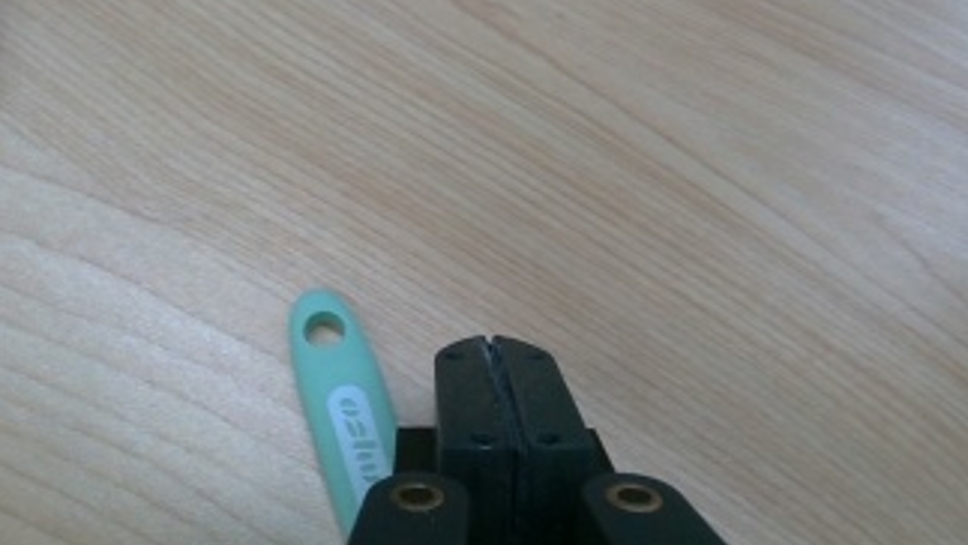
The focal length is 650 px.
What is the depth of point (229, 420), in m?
0.119
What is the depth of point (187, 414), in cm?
11.9
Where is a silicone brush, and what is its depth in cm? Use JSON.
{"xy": [349, 408], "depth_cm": 11.9}
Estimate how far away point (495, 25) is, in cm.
16.0
